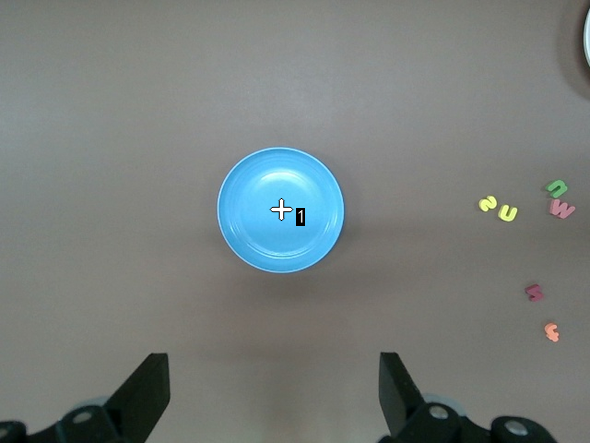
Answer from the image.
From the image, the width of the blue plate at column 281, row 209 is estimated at 0.20 metres.
